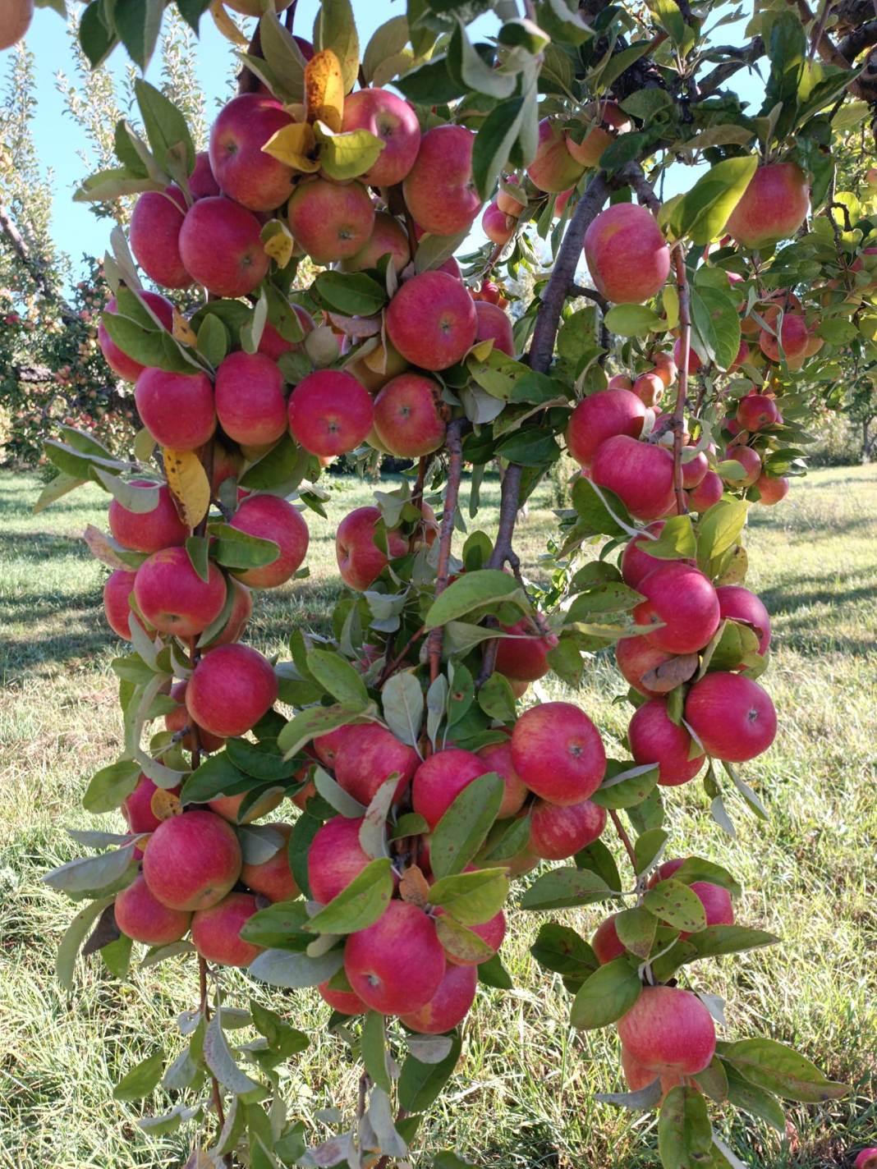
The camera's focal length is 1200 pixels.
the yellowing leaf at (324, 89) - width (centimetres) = 2.9
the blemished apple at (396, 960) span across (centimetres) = 7.5
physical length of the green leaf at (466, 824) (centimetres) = 7.9
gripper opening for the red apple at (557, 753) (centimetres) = 7.6
